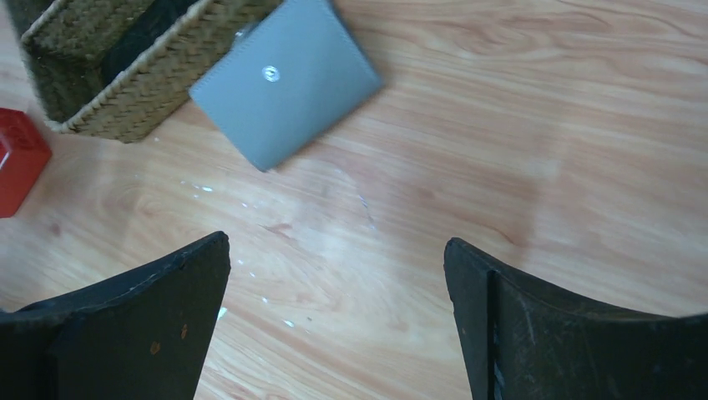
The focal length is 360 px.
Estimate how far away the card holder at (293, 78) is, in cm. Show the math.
Actual span ≈ 10.4 cm
Opposite edges: (224, 133), (347, 32)
Apparent span = sqrt((347 - 224)^2 + (133 - 32)^2) = 159 px
Distance = focal length * actual span / apparent span = 360 * 10.4 / 159 = 23.5 cm
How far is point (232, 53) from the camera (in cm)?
22.0
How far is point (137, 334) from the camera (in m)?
0.084
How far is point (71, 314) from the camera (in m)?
0.068
